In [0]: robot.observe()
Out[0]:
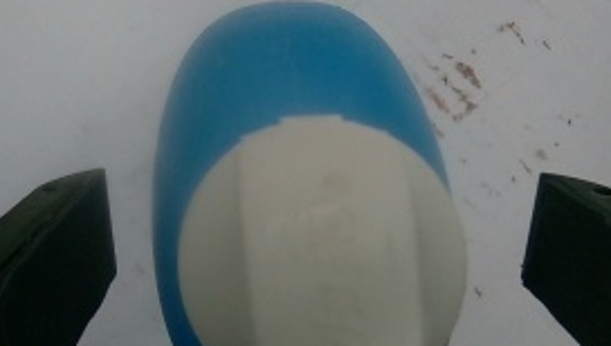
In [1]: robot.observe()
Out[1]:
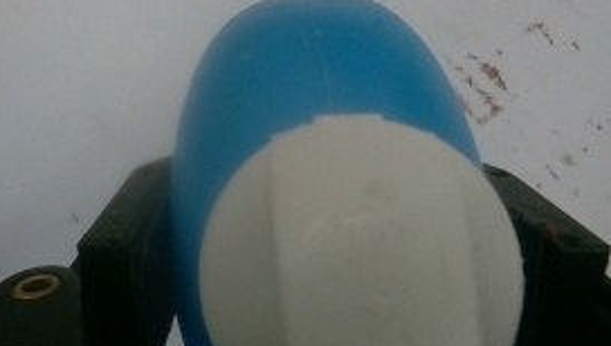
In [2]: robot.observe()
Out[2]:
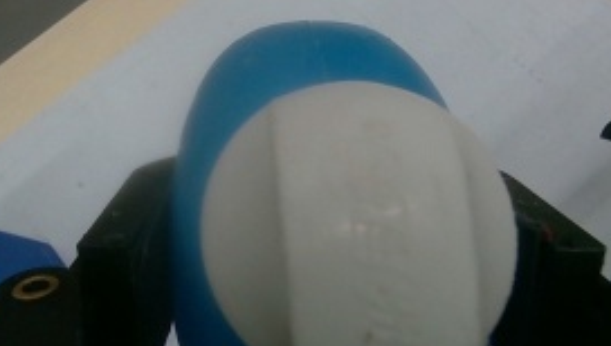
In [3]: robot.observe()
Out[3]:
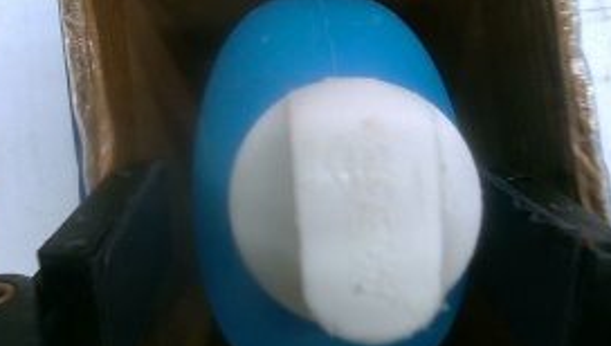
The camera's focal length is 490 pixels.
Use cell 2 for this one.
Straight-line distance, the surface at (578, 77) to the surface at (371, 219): 50.4 cm.
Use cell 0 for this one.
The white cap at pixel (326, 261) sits 4.7 cm from the camera.
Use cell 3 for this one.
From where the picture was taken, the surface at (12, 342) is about 5.3 cm away.
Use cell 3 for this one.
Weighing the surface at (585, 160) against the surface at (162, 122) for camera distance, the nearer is the surface at (585, 160).
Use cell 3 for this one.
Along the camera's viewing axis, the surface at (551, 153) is 9.6 cm out.
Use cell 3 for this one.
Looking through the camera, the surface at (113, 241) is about 6.6 cm away.
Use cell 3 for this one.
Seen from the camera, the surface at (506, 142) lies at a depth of 12.1 cm.
